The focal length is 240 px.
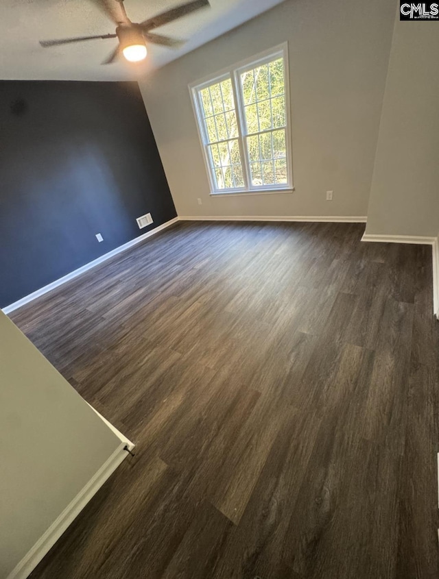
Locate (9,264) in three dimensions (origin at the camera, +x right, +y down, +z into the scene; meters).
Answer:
(-2.86, -0.35, 3.22)

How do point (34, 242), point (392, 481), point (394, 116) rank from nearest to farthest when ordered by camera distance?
point (392, 481), point (394, 116), point (34, 242)

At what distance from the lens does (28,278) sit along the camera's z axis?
11.2 ft

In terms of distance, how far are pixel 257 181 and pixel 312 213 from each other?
3.49 feet

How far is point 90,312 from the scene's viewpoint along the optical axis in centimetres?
281

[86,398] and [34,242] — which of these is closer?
[86,398]

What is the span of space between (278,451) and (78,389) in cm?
151

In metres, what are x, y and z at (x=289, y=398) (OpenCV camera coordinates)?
(0.42, 0.66, 1.42)

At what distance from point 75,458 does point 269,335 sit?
140 cm

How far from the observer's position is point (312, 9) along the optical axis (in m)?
2.53

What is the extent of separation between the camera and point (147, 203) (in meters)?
4.67

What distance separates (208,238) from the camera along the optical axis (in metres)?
3.94

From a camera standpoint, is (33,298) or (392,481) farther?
(33,298)

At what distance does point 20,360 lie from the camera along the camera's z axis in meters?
0.91

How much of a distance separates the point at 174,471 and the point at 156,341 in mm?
1065

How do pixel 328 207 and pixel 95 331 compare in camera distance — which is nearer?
pixel 95 331

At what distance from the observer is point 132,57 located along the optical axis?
2.13m

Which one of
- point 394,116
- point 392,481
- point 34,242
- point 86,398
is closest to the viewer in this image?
point 392,481

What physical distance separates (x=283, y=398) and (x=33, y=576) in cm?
137

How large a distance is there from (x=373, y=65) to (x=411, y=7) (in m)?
0.76

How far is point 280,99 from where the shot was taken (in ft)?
10.3

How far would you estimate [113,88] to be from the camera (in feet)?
12.7

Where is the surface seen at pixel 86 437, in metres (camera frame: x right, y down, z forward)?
(-0.66, 0.74, 1.18)
